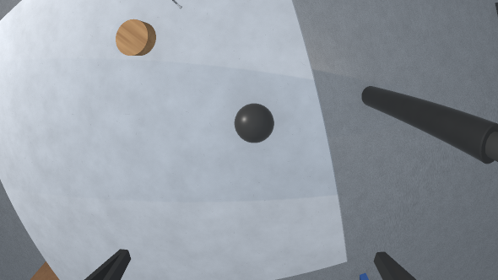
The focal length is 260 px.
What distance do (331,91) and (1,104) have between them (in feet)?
3.678

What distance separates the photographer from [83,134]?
41.5 cm

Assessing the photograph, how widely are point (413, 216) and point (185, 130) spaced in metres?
1.376

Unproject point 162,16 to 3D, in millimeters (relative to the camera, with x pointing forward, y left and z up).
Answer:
(356, 134, 190)

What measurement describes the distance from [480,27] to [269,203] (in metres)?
1.450

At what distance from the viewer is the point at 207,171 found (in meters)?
0.426

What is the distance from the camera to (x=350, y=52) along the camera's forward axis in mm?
992

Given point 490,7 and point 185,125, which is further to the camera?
point 490,7

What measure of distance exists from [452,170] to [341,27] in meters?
0.989

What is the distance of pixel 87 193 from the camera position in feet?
1.480

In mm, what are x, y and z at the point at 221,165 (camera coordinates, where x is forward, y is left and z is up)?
(422, 46, -40)

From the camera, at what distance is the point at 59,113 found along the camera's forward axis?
0.405 metres

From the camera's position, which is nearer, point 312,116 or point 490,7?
point 312,116

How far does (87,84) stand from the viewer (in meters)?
0.389

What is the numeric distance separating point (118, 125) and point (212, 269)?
13.31 inches

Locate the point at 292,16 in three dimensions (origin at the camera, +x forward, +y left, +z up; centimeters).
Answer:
(35.2, -6.3, 18.2)

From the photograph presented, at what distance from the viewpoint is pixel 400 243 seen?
50.01 inches

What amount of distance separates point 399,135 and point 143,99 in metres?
1.114

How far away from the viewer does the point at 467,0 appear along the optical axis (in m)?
0.864

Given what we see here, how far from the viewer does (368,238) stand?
1257mm
